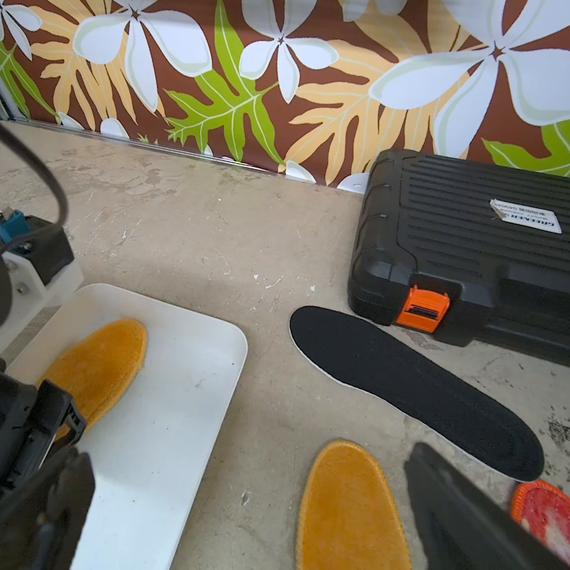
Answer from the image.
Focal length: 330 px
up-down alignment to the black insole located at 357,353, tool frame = Down by 5.1 in.
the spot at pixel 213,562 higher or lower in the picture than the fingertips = Lower.
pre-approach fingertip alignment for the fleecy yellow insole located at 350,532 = Right by 3.1 in, down by 7.0 in.
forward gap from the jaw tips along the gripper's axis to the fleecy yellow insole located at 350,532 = 3.0 in.
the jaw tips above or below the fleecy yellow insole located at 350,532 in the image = Above.
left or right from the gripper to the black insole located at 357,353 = Right.
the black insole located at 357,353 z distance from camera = 13.4 in.
